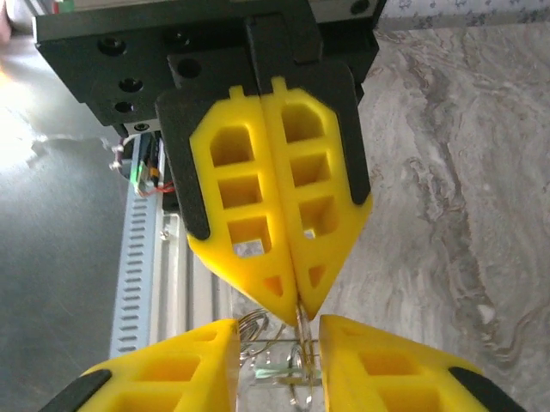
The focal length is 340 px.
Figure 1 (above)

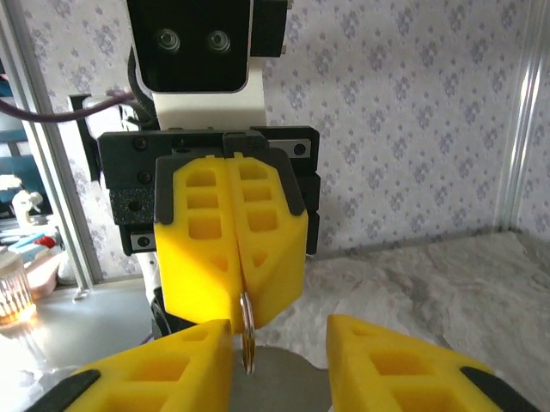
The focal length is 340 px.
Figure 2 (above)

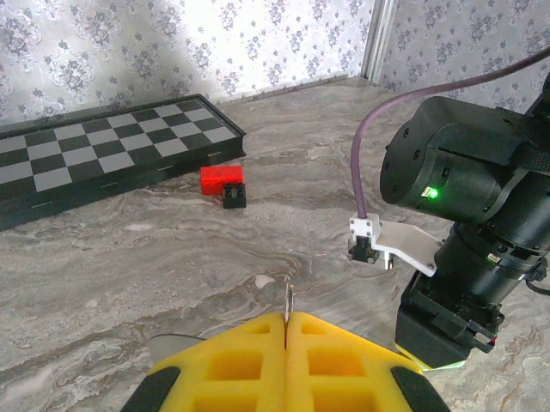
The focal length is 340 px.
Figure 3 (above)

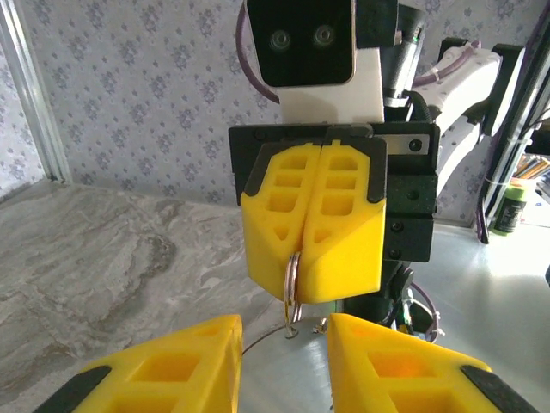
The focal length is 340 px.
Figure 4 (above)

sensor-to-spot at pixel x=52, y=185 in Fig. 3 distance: 42.1 cm
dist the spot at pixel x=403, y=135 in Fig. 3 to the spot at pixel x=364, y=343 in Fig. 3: 18.0 cm
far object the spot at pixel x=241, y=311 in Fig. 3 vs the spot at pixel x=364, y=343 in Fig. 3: the spot at pixel x=241, y=311 in Fig. 3
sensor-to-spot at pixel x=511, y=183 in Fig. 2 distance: 82.1 cm
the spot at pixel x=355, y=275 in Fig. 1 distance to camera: 40.2 cm
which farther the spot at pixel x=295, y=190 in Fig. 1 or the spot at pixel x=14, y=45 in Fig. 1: the spot at pixel x=14, y=45 in Fig. 1
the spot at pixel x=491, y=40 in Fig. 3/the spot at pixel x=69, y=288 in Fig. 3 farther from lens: the spot at pixel x=491, y=40 in Fig. 3
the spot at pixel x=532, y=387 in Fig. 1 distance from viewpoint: 34.7 cm
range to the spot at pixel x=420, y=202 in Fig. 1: 45.2 cm
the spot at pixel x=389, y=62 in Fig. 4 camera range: 20.5 cm
